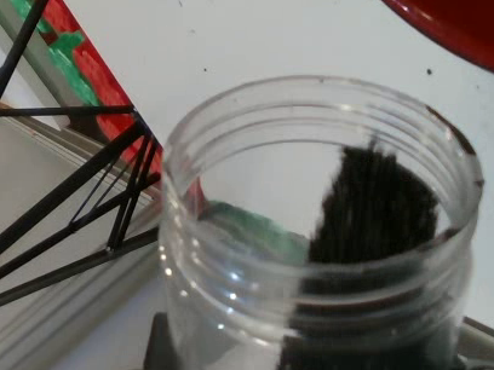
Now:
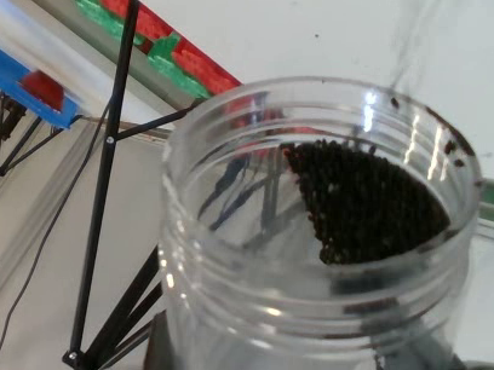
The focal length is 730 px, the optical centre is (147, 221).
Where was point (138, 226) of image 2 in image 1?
out of view
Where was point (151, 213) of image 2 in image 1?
[11, 203]
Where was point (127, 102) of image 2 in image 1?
[14, 82]
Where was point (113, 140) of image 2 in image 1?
out of view
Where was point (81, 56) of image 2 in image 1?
out of view
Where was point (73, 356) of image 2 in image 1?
out of view
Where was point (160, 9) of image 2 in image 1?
out of view
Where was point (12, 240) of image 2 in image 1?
out of view
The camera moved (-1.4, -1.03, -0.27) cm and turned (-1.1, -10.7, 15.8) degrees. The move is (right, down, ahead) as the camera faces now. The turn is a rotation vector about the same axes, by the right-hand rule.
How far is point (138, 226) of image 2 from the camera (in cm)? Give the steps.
Same point in image 1: out of view, so can't triangulate
Estimated depth ≈ 189.0 cm
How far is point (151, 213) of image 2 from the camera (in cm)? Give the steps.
Same point in image 1: (11, 203)
Lens distortion: small
Without the rotation = (11, 203) rotated by (1.1, 10.7, -15.8) degrees = (145, 208)
Disparity in x = 145 - 151 = -6 px, too small to triangulate
Estimated depth ≈ 186.3 cm
